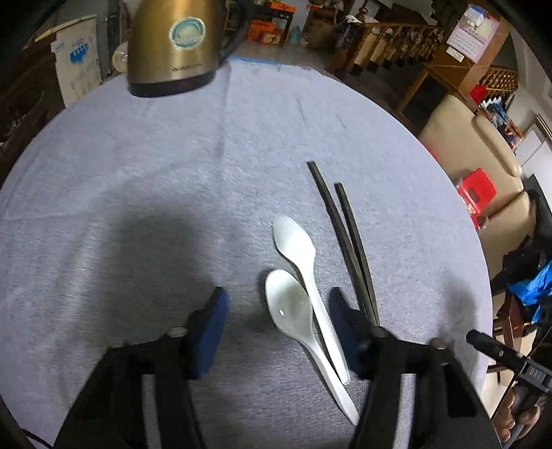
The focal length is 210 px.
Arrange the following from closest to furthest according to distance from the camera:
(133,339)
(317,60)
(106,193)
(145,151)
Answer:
(133,339)
(106,193)
(145,151)
(317,60)

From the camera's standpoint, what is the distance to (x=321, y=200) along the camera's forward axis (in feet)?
0.651

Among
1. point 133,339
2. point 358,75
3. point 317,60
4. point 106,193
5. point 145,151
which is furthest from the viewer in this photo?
point 317,60

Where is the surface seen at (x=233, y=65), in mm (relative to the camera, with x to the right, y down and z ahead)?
(-85, -349, 321)

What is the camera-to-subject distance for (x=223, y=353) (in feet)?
0.395

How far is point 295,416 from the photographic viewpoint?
10.8 centimetres

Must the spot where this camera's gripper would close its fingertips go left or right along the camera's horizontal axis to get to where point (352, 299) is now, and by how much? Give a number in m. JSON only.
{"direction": "right", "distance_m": 0.062}

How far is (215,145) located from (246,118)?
0.222ft

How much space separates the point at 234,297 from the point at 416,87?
2.348 meters

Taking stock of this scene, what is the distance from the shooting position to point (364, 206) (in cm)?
21.1

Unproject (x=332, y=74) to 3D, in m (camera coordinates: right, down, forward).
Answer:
(0.808, -2.317, 2.294)

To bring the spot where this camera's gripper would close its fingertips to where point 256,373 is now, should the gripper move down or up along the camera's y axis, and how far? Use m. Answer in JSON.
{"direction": "down", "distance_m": 0.056}

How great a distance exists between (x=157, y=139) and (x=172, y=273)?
151mm

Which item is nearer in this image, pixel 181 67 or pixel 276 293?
pixel 276 293

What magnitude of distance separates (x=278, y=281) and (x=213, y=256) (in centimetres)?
5.0

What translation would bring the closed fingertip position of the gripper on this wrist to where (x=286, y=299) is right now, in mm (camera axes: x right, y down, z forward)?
(8, 8, 10)

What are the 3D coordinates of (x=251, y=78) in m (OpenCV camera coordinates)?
(-0.042, -0.281, 0.299)

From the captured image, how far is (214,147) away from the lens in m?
0.197

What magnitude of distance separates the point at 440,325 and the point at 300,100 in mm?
372

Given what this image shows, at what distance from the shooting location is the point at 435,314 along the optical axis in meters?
0.173

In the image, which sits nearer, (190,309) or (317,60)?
(190,309)

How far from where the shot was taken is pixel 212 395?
10.5cm

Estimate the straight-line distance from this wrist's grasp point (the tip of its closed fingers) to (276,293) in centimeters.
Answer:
1.0

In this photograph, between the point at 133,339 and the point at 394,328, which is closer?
the point at 133,339

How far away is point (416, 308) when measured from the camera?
17.0 centimetres

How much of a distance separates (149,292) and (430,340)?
0.855 feet

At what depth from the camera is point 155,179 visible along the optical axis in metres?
0.164
